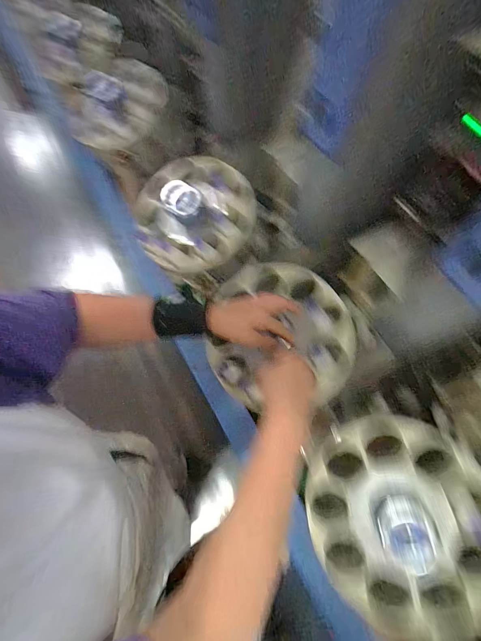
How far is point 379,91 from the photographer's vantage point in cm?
50.6

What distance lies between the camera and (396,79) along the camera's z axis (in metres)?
0.48

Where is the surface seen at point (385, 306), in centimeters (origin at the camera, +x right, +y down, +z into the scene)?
(30.9, -3.0, 63.1)

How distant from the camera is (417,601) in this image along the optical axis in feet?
1.28

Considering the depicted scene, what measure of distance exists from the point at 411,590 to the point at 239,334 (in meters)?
0.41

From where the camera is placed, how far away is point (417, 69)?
1.500 ft

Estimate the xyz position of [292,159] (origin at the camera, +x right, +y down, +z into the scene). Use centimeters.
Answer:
(12.2, -37.9, 69.3)

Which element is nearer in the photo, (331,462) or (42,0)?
(331,462)

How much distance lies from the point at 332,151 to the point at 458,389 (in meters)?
0.56

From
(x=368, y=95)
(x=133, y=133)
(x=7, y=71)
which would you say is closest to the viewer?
(x=368, y=95)

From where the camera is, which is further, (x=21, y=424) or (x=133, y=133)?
(x=133, y=133)

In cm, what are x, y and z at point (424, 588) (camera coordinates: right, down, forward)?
(24.5, 35.7, 39.4)

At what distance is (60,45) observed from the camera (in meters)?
0.88

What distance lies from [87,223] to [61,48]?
0.89 metres

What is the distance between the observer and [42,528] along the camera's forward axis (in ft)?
0.66

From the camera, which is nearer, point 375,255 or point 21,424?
point 21,424

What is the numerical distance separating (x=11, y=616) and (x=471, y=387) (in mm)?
691

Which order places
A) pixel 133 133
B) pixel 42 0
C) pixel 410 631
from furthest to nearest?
pixel 42 0 → pixel 133 133 → pixel 410 631

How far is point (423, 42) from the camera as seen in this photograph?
42.4 centimetres

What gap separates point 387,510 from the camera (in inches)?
16.23

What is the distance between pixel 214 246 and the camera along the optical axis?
2.003 feet

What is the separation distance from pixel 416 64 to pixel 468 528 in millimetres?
674

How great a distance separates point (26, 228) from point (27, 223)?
0.03 meters
